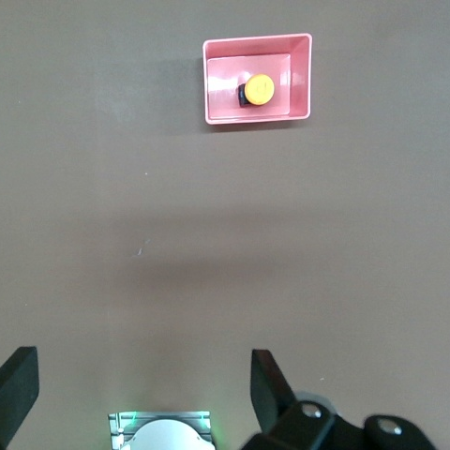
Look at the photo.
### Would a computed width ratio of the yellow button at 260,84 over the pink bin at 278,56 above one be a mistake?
yes

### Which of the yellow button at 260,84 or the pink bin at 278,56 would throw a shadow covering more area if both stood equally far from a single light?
the pink bin

